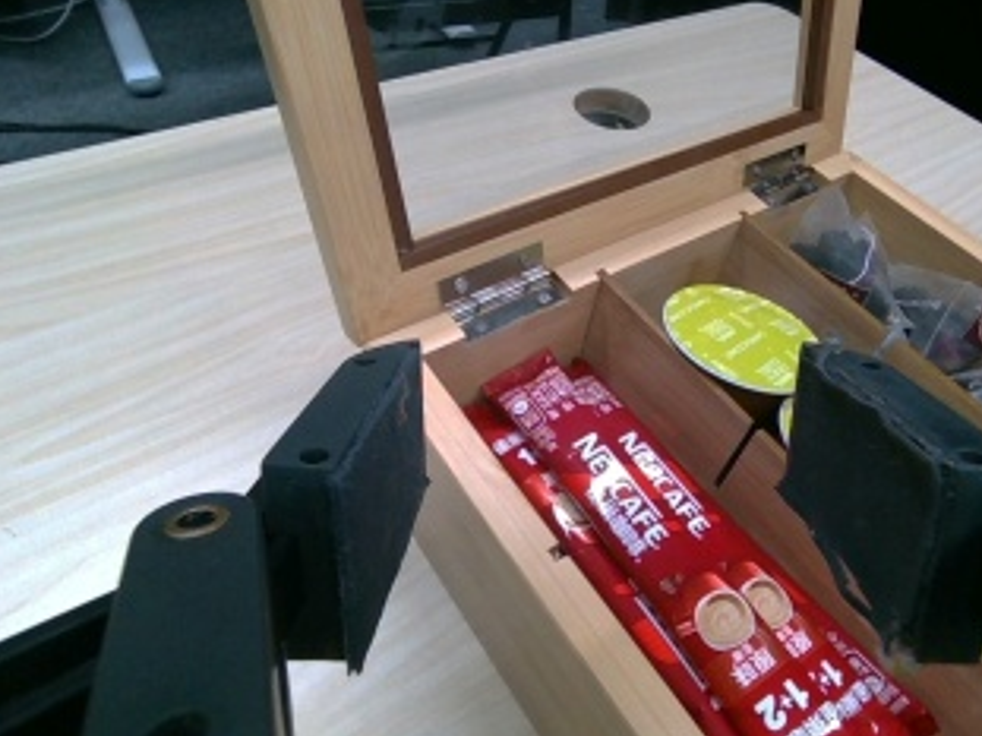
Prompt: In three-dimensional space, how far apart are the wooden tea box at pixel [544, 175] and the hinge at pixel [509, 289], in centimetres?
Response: about 3.9 cm

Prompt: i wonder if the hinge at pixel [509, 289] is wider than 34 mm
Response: no

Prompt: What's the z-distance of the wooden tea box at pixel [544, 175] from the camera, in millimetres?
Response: about 221 mm

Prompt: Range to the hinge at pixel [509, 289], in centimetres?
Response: about 21.5 cm

